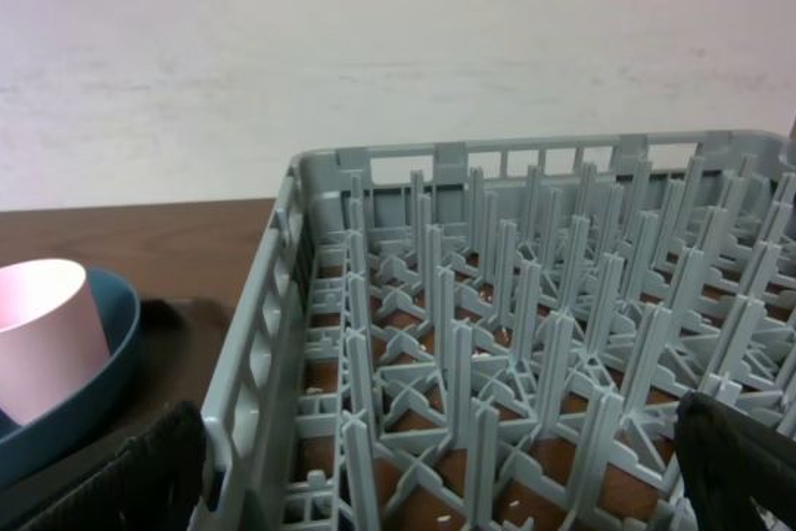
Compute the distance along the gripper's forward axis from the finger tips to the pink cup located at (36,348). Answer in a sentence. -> Looking down the gripper's axis, the fingertips are behind the pink cup located at (36,348) by 5.4 in.
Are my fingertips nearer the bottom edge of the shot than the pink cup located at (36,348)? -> Yes.
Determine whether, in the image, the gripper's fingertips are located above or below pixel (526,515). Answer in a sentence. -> In the image, the gripper's fingertips are above pixel (526,515).
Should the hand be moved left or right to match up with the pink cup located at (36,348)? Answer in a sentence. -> Relative to my fingers, the pink cup located at (36,348) is on my left.
